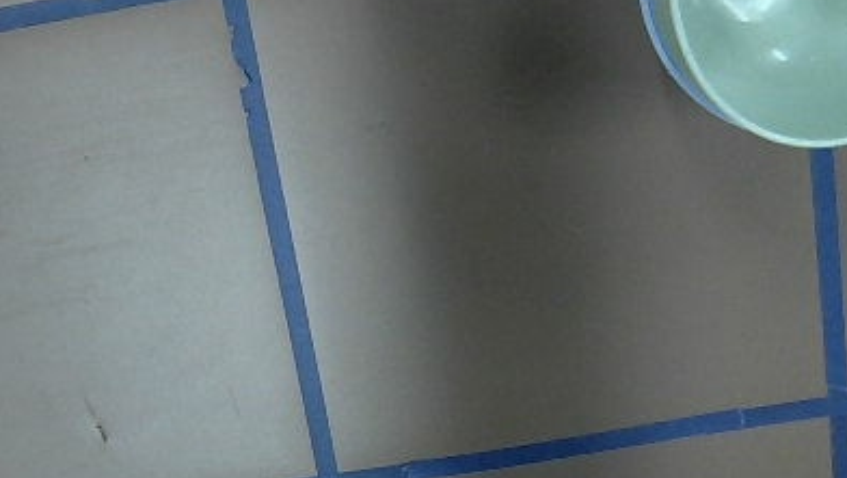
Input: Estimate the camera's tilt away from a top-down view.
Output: 14°.
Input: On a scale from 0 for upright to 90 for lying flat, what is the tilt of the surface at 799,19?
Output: 76°.
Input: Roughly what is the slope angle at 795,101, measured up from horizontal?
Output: 69°.
